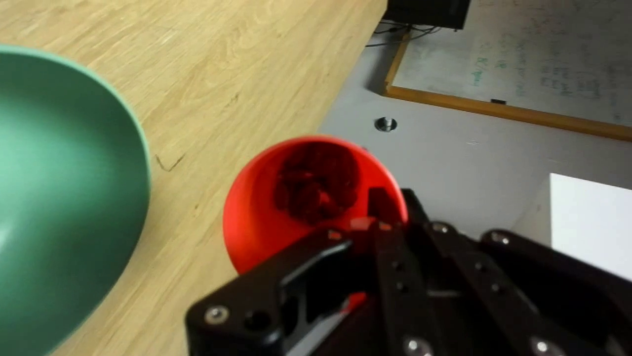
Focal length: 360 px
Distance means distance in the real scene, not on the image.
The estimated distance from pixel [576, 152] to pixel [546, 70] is 38.7 cm.
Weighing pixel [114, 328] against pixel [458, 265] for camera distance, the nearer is pixel [458, 265].
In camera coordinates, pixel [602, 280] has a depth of 9.9 cm.
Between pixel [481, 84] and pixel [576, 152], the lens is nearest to pixel [576, 152].
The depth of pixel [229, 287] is 9.5 cm.
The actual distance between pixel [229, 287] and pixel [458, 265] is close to 6.2 cm.
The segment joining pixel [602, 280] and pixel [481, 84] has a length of 142.5 cm.
